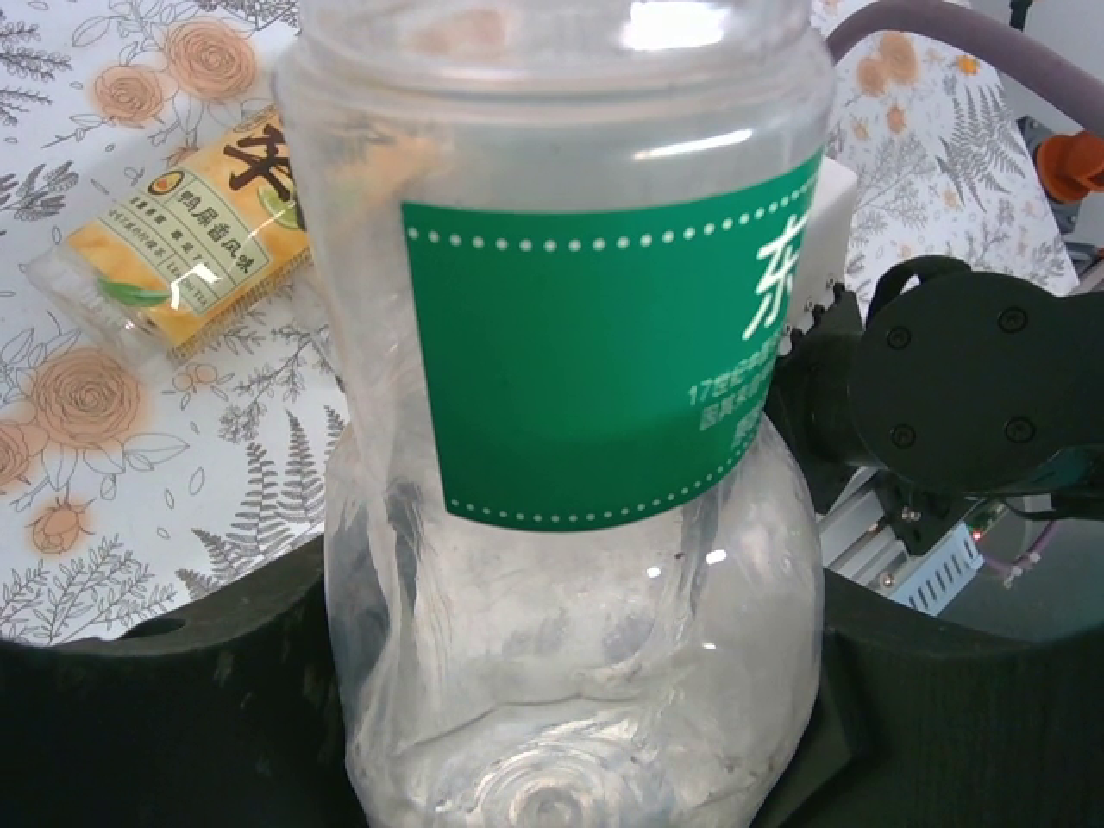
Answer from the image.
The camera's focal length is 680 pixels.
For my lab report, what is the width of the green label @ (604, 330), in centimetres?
roughly 4.1 cm
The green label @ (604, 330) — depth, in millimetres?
roughly 67 mm
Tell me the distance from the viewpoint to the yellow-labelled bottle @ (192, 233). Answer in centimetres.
roughly 26.1 cm
